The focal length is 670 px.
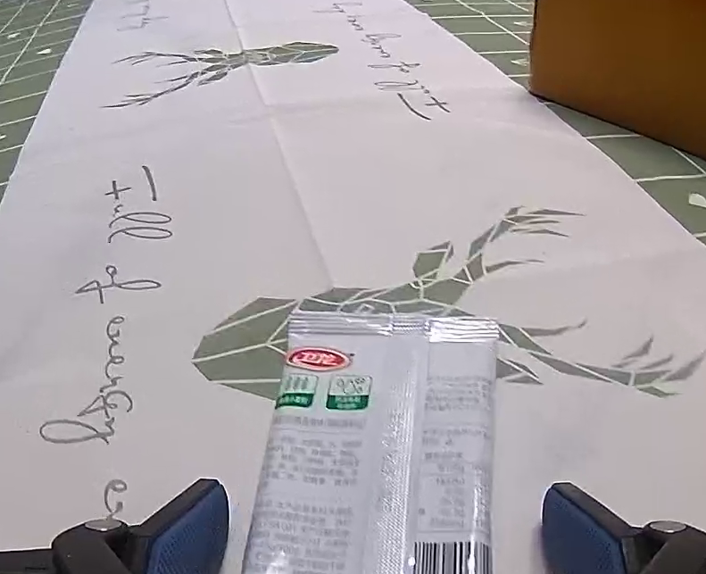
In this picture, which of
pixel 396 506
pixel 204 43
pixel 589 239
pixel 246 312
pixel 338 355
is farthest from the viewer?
pixel 204 43

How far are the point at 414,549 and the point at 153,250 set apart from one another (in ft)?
0.536

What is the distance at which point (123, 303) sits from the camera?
0.228 metres

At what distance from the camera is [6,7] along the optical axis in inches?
27.58

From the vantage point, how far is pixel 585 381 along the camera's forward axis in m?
0.192

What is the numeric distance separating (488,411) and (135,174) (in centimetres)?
21.0

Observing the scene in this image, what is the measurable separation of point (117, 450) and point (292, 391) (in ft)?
0.174

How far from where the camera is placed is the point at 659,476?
16.3cm

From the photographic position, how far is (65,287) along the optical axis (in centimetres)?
23.8

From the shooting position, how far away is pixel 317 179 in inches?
11.51

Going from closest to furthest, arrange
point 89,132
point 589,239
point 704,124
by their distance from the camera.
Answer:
point 589,239 → point 704,124 → point 89,132

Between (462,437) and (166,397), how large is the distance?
8.8cm

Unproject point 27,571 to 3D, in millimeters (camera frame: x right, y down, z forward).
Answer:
(-50, 42, 86)

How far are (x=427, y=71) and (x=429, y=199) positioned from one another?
160 mm

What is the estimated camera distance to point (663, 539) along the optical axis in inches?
3.67

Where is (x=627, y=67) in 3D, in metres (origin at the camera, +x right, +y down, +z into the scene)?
(0.145, -0.120, 0.322)

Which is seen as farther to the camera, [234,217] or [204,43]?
[204,43]

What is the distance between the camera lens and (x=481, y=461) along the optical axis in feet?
0.532

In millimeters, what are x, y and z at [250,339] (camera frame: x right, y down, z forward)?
(-33, 17, 211)

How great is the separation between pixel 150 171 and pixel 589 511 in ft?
0.839

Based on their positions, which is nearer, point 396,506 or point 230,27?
point 396,506

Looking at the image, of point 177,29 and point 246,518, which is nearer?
point 246,518

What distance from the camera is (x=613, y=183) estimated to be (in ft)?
0.952
